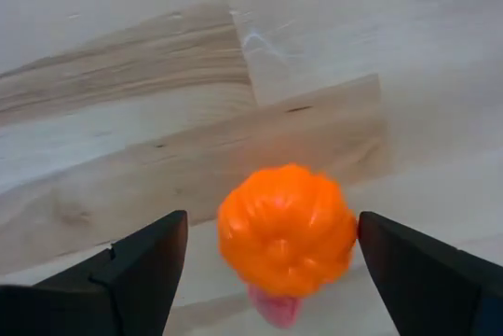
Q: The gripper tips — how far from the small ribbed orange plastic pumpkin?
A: That's about 1.4 cm.
